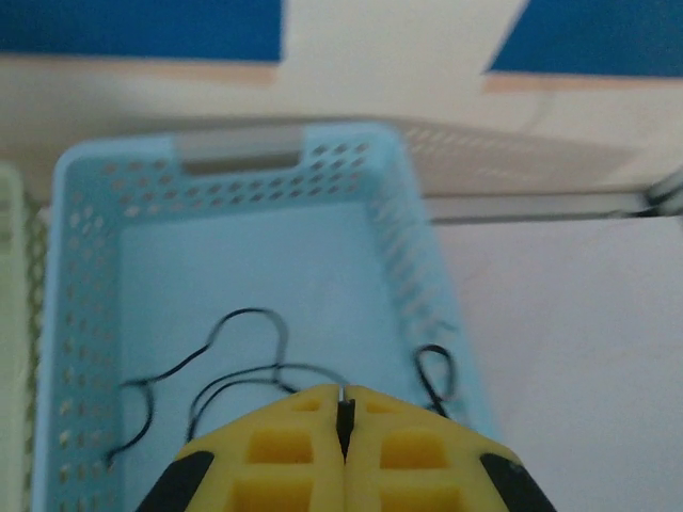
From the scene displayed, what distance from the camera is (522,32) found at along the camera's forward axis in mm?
233

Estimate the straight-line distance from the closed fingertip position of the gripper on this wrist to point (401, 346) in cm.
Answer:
21.4

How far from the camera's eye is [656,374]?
332mm

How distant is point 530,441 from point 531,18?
27.2 centimetres

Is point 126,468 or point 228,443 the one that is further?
point 126,468

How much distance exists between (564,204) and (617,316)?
11.8cm

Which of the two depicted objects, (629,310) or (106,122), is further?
(629,310)

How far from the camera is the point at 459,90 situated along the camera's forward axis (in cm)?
26.9

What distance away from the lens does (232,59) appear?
0.226m

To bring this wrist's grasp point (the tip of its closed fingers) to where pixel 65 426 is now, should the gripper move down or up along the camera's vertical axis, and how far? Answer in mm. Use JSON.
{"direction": "down", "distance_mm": 48}

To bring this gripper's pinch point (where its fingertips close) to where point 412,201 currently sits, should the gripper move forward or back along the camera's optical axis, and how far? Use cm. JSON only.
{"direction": "forward", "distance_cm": 16.9}

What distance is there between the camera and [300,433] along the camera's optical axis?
2.82 inches

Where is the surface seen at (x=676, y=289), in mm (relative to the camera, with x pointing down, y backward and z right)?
(30, -369, 299)

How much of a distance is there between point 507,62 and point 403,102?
66mm

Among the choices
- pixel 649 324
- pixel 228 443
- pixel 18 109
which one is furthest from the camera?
pixel 649 324

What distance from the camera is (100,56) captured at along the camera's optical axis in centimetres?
21.5

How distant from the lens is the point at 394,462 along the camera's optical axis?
0.071 m

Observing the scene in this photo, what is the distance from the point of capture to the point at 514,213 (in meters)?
0.388

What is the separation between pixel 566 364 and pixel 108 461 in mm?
321

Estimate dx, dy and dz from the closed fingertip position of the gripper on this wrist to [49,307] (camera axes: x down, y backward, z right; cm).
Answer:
(-0.8, -11.0, -14.4)

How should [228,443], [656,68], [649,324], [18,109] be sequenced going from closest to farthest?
[228,443]
[18,109]
[656,68]
[649,324]

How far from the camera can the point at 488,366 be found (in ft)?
1.029

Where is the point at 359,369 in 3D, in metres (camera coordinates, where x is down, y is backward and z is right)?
(0.079, -0.293, 0.014)

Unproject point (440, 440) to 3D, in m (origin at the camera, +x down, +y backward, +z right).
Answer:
(0.030, -0.069, 0.017)

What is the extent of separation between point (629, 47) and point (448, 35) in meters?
0.118

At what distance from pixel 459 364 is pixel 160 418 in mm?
186

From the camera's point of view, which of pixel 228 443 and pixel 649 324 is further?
pixel 649 324
